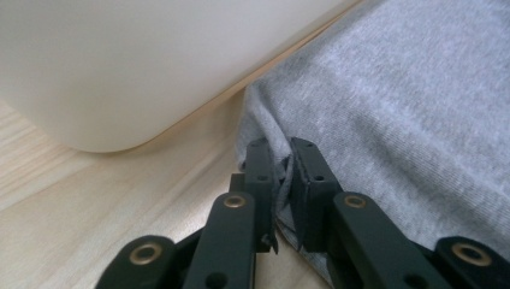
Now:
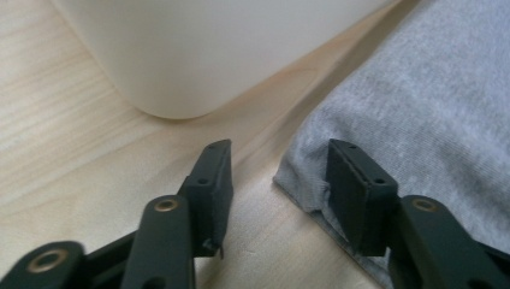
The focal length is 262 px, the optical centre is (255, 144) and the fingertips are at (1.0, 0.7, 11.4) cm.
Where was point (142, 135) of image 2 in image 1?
[71, 172]
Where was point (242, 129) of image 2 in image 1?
[183, 157]
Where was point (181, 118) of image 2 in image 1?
[114, 151]
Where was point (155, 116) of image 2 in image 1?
[85, 151]
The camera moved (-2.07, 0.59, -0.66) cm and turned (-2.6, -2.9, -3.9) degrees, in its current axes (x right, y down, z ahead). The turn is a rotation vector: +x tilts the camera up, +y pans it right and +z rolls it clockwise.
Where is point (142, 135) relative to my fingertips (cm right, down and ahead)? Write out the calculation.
In image 1: (71, 172)
Lens distortion: small
Corrected for the turn = (71, 172) rotated by (2.6, 2.9, 3.9) degrees = (90, 148)
Disparity in x = 90 - 142 = -52 px
Pixels from centre = 90 - 255 = -165 px
Depth = (focal length * move right - pixels from centre * move ahead) / disparity = (262 * (-2.07) - (-165) * (-0.66)) / (-52) = (-542.34 - 108.9) / (-52) = -651.24 / (-52) = 12.5 cm
Right of the camera = (x - centre x) * depth / focal length = (142 - 255) * 12.5 / 262 = -5.4 cm
Down from the camera = (y - centre y) * depth / focal length = (135 - 144) * 12.5 / 262 = -0.4 cm
Offset = (right, down, depth) - fingertips = (-5.4, -0.4, 12.5) - (1.0, 0.7, 11.4) = (-6.4, -1.1, 1.1) cm
Between the fingers? no
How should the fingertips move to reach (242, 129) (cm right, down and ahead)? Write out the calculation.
In image 1: (183, 157)
Lens distortion: small
Corrected for the turn = (183, 157) rotated by (2.6, 2.9, 3.9) degrees = (197, 141)
Disparity in x = 197 - 242 = -45 px
Pixels from centre = 197 - 255 = -58 px
Depth = (focal length * move right - pixels from centre * move ahead) / disparity = (262 * (-2.07) - (-58) * (-0.66)) / (-45) = (-542.34 - 38.28) / (-45) = -580.62 / (-45) = 12.9 cm
Right of the camera = (x - centre x) * depth / focal length = (242 - 255) * 12.9 / 262 = -0.6 cm
Down from the camera = (y - centre y) * depth / focal length = (129 - 144) * 12.9 / 262 = -0.7 cm
Offset = (right, down, depth) - fingertips = (-0.6, -0.7, 12.9) - (1.0, 0.7, 11.4) = (-1.6, -1.4, 1.5) cm
Between the fingers? no
